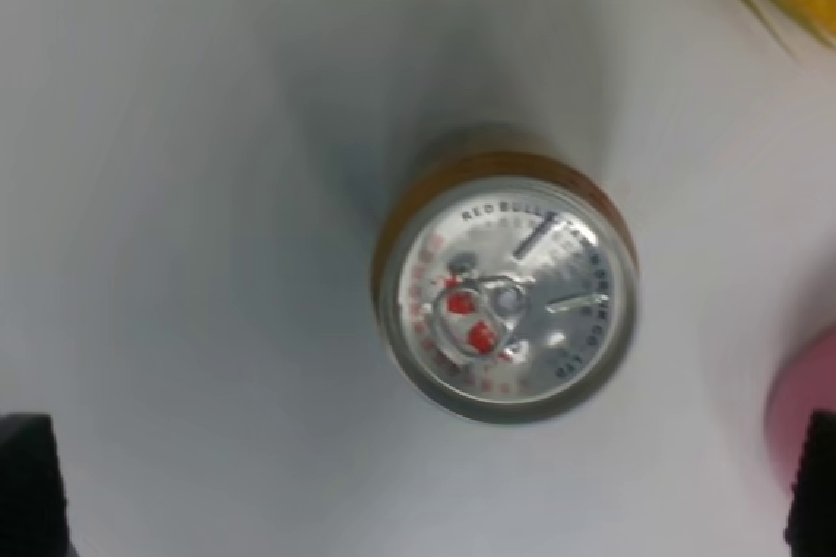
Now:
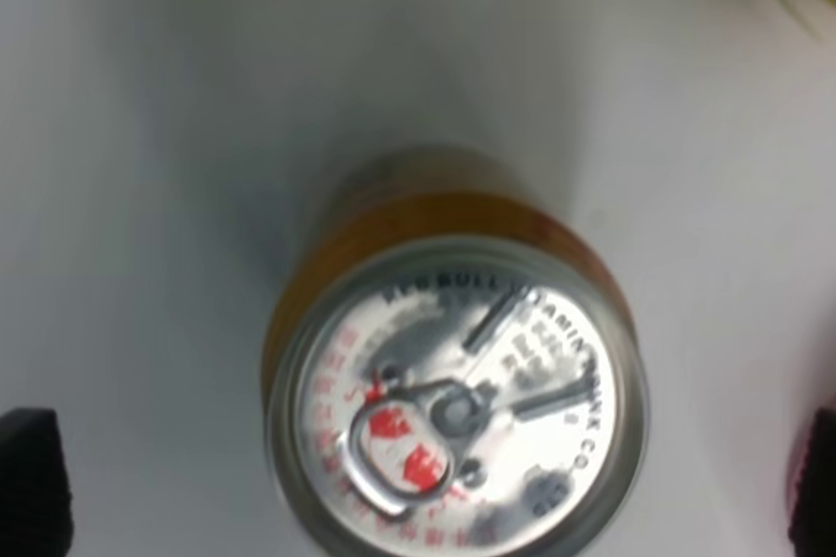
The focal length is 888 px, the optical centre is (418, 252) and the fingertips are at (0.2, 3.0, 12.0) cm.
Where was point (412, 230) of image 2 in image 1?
[481, 172]
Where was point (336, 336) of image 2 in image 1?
[429, 240]
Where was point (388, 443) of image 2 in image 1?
[459, 317]
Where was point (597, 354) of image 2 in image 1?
[606, 267]
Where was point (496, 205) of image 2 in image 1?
[542, 160]
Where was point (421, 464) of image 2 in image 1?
[481, 333]
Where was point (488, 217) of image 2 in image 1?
[535, 167]
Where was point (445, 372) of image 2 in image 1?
[501, 271]
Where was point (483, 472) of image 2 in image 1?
[523, 343]
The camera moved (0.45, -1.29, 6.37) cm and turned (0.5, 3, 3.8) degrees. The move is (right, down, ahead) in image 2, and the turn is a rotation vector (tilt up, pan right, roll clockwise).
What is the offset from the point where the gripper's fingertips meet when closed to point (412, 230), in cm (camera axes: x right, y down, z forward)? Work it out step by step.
Match in image 1: (481, 172)
Lens distortion: small
With the camera's turn undone = (481, 172) rotated by (-0.5, -3, -3.8) degrees = (429, 178)
Shift in y = 178 - 230 = -52 px
Pixels from centre = 178 - 252 = -74 px
Depth = (focal length · move down - pixels from centre · move ahead) / shift = (888 · (-1.29) - (-74) · 6.37) / (-52) = (-1145.52 - (-471.38)) / (-52) = -674.14 / (-52) = 13.0 cm
Right of the camera = (x - centre x) · depth / focal length = (412 - 418) · 13.0 / 888 = -0.1 cm
Down from the camera = (y - centre y) · depth / focal length = (230 - 252) · 13.0 / 888 = -0.3 cm
Offset = (right, down, depth) - fingertips = (-0.1, -0.3, 13.0) - (0.2, 3.0, 12.0) = (-0.3, -3.3, 1.0) cm
Is that point where the fingertips would close? no
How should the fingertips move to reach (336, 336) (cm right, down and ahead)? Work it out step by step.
Match in image 1: (429, 240)
Lens distortion: small
With the camera's turn undone = (429, 240) rotated by (-0.5, -3, -3.8) degrees = (382, 249)
Shift in y = 249 - 336 = -87 px
Pixels from centre = 249 - 252 = -3 px
Depth = (focal length · move down - pixels from centre · move ahead) / shift = (888 · (-1.29) - (-3) · 6.37) / (-87) = (-1145.52 - (-19.11)) / (-87) = -1126.41 / (-87) = 12.9 cm
Right of the camera = (x - centre x) · depth / focal length = (336 - 418) · 12.9 / 888 = -1.2 cm
Down from the camera = (y - centre y) · depth / focal length = (336 - 252) · 12.9 / 888 = 1.2 cm
Offset = (right, down, depth) - fingertips = (-1.2, 1.2, 12.9) - (0.2, 3.0, 12.0) = (-1.4, -1.8, 0.9) cm
Is that point where the fingertips would close? no
